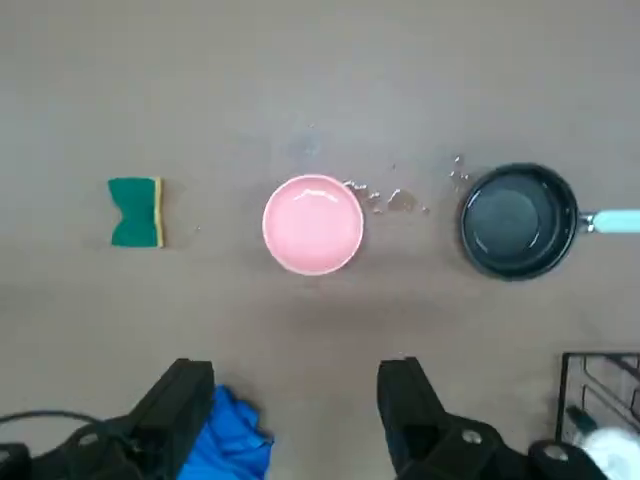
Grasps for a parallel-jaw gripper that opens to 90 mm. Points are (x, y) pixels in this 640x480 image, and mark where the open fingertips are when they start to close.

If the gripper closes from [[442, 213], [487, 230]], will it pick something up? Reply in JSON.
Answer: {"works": true}

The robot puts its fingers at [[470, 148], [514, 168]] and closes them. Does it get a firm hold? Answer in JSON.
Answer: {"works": false, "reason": "finger_hits_object"}

